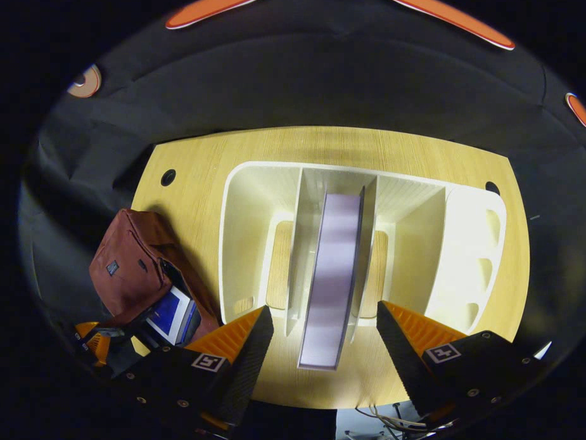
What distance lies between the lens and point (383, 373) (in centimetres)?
27.2

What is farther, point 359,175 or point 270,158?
point 270,158

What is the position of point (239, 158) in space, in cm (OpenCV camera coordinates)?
(-12.7, -16.1, 44.8)

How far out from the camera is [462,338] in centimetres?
5.6

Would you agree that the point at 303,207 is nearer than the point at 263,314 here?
No

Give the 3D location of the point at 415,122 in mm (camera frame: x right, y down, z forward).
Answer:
(247, -237, 324)

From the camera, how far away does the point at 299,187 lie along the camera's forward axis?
0.21 m

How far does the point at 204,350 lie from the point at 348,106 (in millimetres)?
421

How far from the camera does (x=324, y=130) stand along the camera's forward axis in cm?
43.2

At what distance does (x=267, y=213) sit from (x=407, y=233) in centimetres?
24.3

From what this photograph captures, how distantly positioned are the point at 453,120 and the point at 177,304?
2.298ft

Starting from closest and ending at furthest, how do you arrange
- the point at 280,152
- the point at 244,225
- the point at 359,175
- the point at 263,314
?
the point at 263,314 → the point at 359,175 → the point at 244,225 → the point at 280,152

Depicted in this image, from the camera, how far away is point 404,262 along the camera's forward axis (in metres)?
0.29

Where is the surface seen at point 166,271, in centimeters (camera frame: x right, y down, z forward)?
(-25.1, 10.9, 33.2)

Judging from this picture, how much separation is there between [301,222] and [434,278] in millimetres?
170

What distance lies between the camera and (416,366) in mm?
56

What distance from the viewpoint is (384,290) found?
32.1 cm

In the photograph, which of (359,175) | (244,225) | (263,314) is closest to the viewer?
(263,314)

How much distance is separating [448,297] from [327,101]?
0.39 m

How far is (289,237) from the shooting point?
37.2 cm

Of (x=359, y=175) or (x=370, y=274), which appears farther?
(x=370, y=274)

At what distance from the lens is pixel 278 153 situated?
0.43 metres

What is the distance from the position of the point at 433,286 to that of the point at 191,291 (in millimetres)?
389
